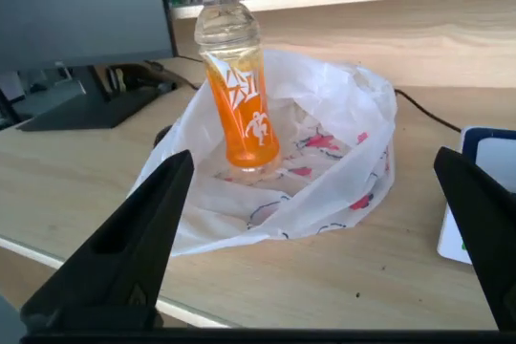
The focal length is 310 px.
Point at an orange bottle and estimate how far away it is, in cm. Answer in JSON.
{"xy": [227, 33], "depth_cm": 31.0}
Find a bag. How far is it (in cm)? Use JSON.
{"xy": [331, 100], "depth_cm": 46.9}
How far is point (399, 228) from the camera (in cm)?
29.9
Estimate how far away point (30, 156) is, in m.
0.549
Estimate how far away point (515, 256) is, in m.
0.079
